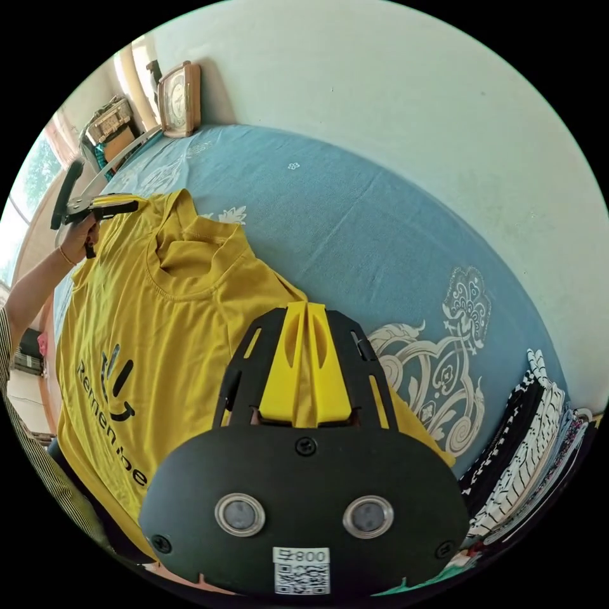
What's the distance from my viewpoint to the point at (268, 255)? Answer in a sentence. From the viewpoint of this photo, the point at (268, 255) is 0.267 m away.
Range to the point at (444, 265)? Answer in a sentence. Relative to the camera, the point at (444, 265) sits at a depth of 0.261 m.
which is nearer, the point at (247, 209) or the point at (169, 327)
Answer in a sentence. Between the point at (169, 327) and the point at (247, 209), the nearer to the camera turns out to be the point at (169, 327).
How far off is the point at (226, 269) from whoever took this picture? Answer in a sentence. The distance from the camera to the point at (226, 269) is 0.242 m.
